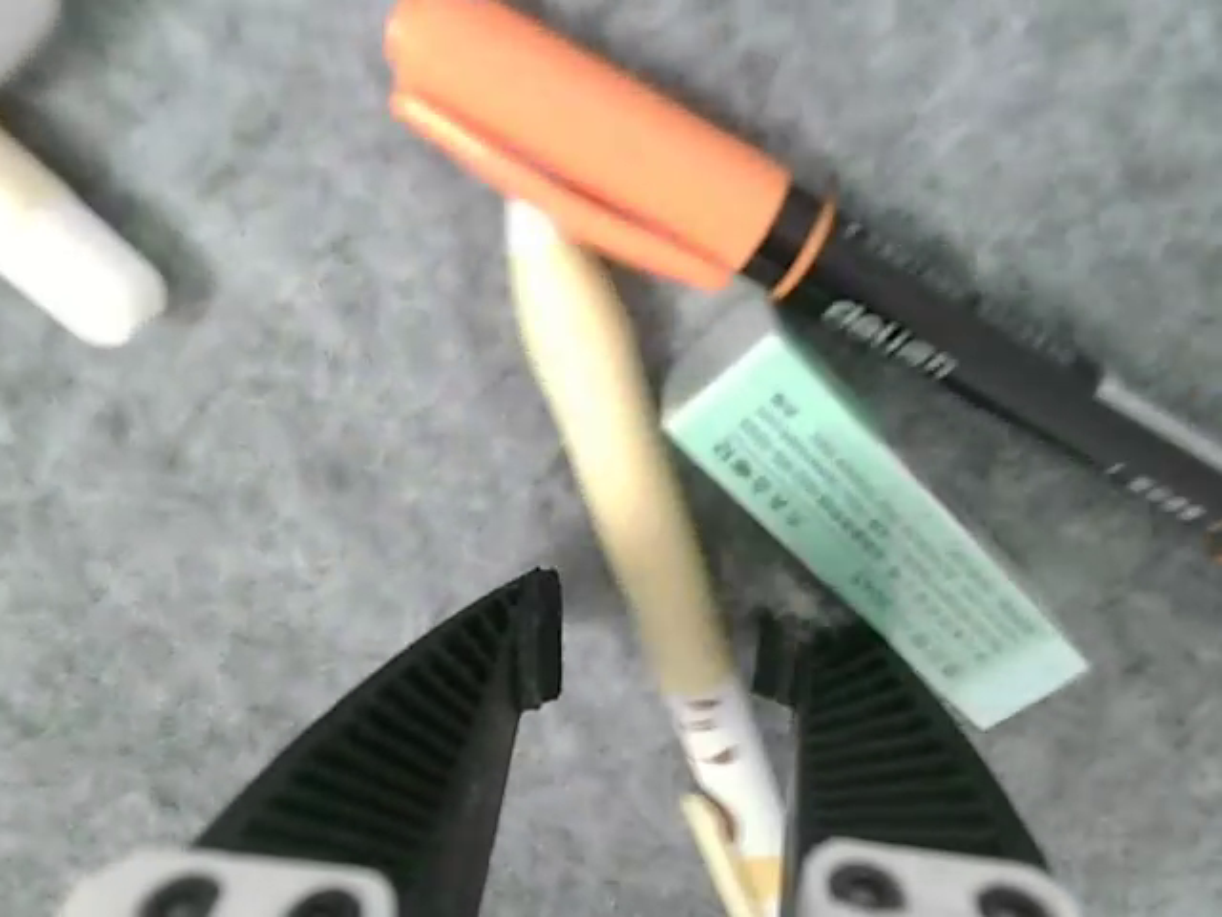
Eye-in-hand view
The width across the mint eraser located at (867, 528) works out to 0.7 inches.
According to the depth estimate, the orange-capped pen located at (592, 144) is 3.4 inches from the camera.
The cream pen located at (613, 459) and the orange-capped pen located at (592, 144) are 1.4 inches apart.
